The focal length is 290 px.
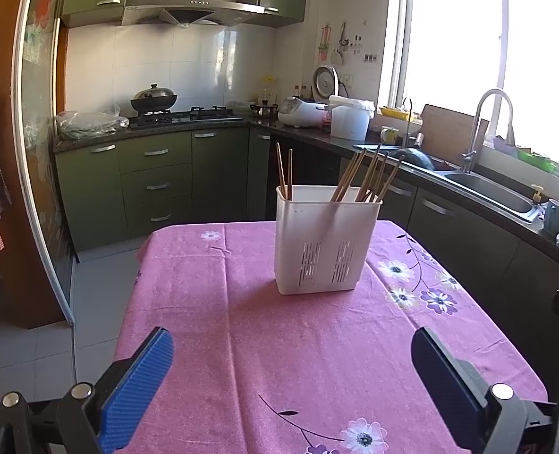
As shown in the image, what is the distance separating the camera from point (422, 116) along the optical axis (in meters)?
1.360

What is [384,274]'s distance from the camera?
1.646 feet

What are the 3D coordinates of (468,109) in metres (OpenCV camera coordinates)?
(1.007, -0.661, 1.237)

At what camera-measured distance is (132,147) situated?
151.7 centimetres

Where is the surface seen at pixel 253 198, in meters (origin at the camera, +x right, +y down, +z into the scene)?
(-0.181, -0.202, 2.034)

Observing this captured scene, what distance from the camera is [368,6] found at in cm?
142.9

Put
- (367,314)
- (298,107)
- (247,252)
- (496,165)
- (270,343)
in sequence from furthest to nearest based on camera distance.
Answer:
(298,107) > (496,165) > (247,252) > (367,314) > (270,343)

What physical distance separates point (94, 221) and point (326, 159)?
4.670ft

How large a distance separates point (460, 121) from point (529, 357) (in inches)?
44.22

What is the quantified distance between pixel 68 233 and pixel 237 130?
1.309 meters

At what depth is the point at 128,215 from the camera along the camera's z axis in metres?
1.684

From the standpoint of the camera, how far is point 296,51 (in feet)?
6.642

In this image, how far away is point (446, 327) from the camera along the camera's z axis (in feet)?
1.242

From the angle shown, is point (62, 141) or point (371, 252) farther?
point (62, 141)

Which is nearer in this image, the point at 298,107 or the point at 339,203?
the point at 339,203

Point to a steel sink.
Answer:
(490, 194)

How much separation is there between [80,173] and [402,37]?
212.0 centimetres

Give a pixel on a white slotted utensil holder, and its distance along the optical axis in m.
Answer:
(325, 243), 0.400 m

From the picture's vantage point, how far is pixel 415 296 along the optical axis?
447 millimetres

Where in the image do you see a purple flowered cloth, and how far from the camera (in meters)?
[294, 357], 0.331 meters
